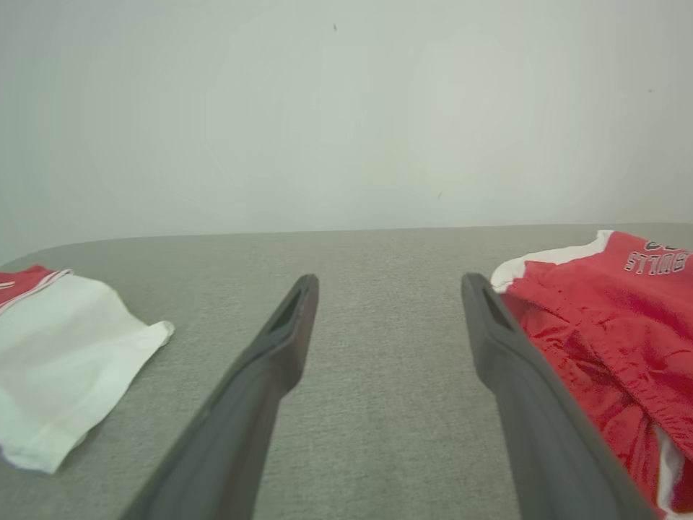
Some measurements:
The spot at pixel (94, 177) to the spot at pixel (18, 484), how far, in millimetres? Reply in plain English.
Going straight from the spot at pixel (94, 177) to the spot at pixel (18, 484) covers 494 mm.
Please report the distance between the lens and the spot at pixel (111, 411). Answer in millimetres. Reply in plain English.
In this image, the depth of the spot at pixel (111, 411) is roughly 219 mm.
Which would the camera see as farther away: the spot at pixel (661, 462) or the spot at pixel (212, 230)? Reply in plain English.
From the camera's viewpoint, the farther of the spot at pixel (661, 462) and the spot at pixel (212, 230) is the spot at pixel (212, 230).
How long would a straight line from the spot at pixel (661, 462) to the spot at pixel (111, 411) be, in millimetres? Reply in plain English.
The segment joining the spot at pixel (661, 462) and the spot at pixel (111, 411) has a length of 326 mm.
